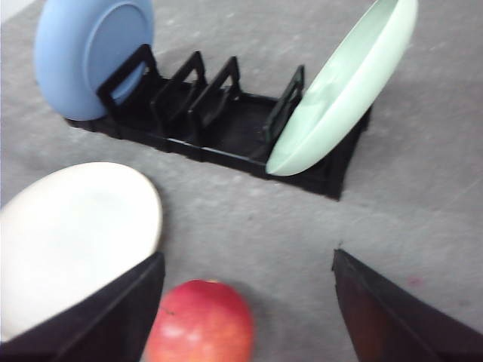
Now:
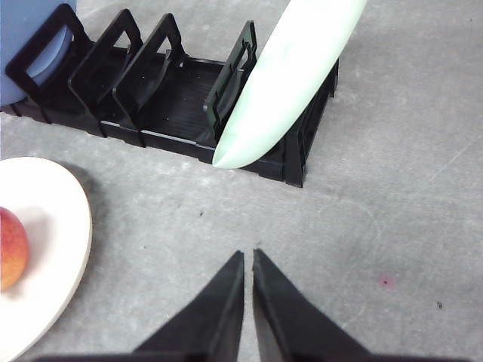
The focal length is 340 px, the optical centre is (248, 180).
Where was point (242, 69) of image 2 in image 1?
[291, 102]
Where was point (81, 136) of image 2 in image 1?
[148, 151]
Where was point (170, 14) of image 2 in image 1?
[235, 57]
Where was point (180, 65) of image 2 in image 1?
[235, 98]
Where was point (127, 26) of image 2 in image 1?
[197, 64]
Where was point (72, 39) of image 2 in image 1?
[144, 73]
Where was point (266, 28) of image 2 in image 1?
[308, 74]
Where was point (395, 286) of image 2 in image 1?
[422, 285]
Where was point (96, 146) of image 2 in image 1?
[161, 159]
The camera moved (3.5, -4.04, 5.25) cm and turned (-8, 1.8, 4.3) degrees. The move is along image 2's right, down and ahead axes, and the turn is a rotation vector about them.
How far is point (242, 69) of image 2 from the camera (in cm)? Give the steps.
Match in image 1: (291, 102)
Lens distortion: small
Without the rotation = (291, 102) rotated by (8, -1.8, -4.3) degrees = (274, 48)
Shift in x = 274 - 242 = 32 px
Pixels from centre = 274 - 248 = 26 px
Depth = (focal length · move right - pixels from centre · move ahead) / shift = (340 · 3.5 - 26 · 5.25) / 32 = (1190 - 136.5) / 32 = 1053.5 / 32 = 32.9 cm
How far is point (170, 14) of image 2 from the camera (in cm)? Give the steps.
Match in image 1: (235, 57)
Lens distortion: small
Without the rotation = (235, 57) rotated by (8, -1.8, -4.3) degrees = (211, 2)
Shift in x = 211 - 170 = 41 px
Pixels from centre = 211 - 248 = -37 px
Depth = (focal length · move right - pixels from centre · move ahead) / shift = (340 · 3.5 - (-37) · 5.25) / 41 = (1190 - (-194.25)) / 41 = 1384.25 / 41 = 33.8 cm
